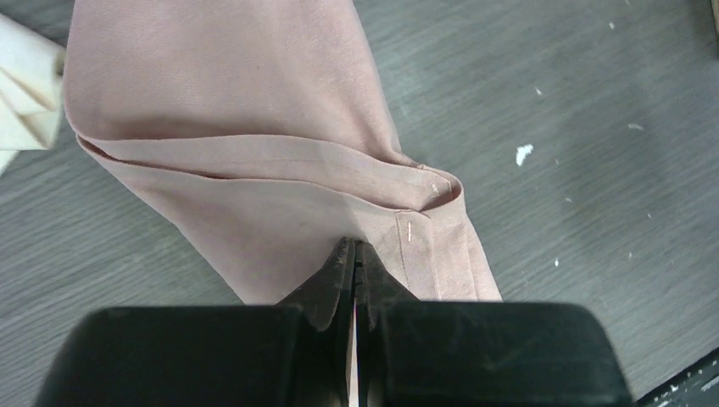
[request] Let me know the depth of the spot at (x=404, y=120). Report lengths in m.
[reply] Approx. 0.146 m
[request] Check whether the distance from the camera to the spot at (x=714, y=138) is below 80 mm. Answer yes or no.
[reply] No
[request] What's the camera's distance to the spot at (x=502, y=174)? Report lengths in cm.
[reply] Approx. 16.4 cm
